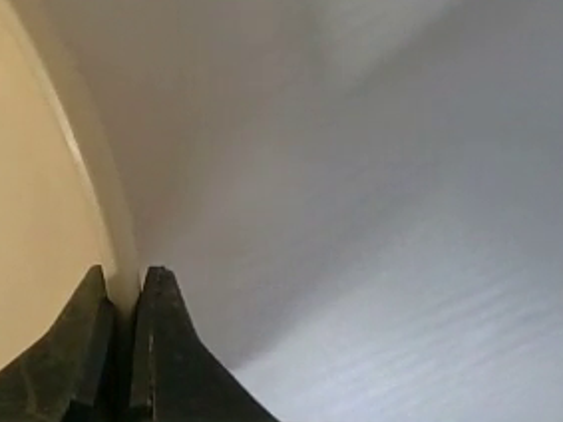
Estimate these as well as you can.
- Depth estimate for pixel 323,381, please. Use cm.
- 22.1 centimeters
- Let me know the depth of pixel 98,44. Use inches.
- 7.9 inches
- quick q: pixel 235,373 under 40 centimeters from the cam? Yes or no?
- yes
